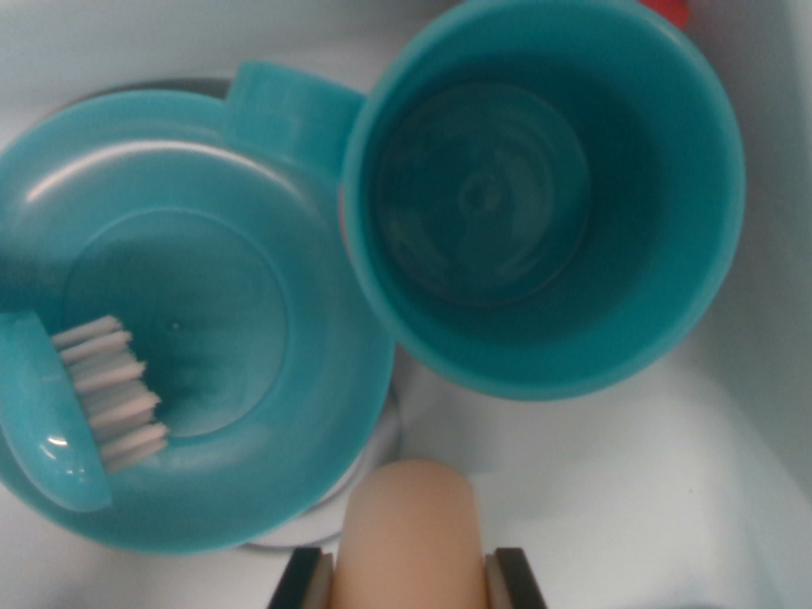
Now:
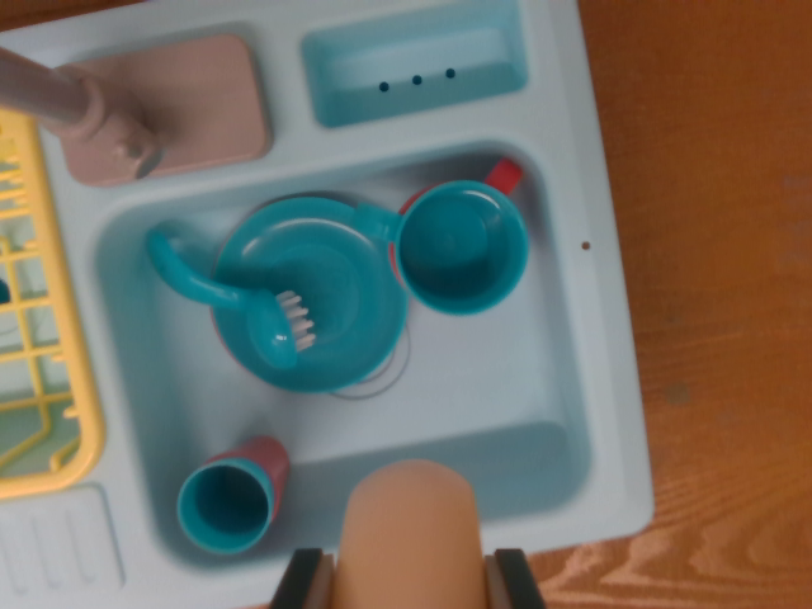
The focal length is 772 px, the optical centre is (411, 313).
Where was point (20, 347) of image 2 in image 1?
out of view
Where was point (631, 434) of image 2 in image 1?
out of view
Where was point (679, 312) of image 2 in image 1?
out of view
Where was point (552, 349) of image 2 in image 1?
[738, 451]
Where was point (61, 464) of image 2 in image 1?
out of view
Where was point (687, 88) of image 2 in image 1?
out of view
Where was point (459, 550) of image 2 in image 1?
moved
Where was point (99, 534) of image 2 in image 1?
out of view
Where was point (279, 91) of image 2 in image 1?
out of view
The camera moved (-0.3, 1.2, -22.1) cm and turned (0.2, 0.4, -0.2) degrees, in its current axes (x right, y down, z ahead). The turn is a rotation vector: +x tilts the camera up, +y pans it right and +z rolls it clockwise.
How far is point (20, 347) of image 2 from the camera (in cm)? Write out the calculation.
Same point in image 1: out of view, so can't triangulate
Estimated depth ≈ 39.9 cm
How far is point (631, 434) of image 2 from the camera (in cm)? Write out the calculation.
Same point in image 1: out of view, so can't triangulate
Estimated depth ≈ 34.3 cm
